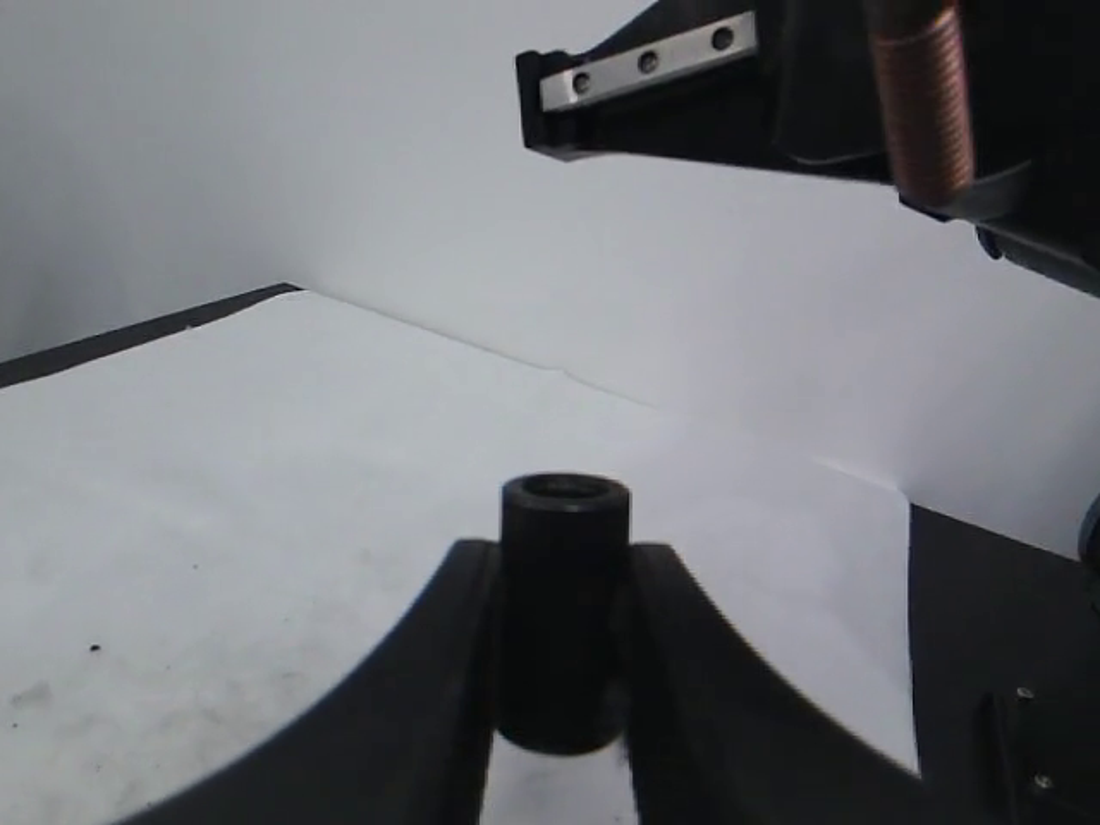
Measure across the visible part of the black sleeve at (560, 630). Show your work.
Real size: about 3.7 cm
Endpoints: (555, 753), (567, 473)
Size in the image = sqrt((567 - 555)^2 + (753 - 473)^2) = 280 px
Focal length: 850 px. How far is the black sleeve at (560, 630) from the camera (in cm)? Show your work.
Distance = focal length * real size / size in the image = 850 * 3.7 / 280 = 11.2 cm
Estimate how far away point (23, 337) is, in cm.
101.6
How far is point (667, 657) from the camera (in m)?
0.086
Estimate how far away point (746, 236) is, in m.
0.677
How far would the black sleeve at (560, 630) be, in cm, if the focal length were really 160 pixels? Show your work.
Distance = focal length * real size / size in the image = 160 * 3.7 / 280 = 2.1 cm
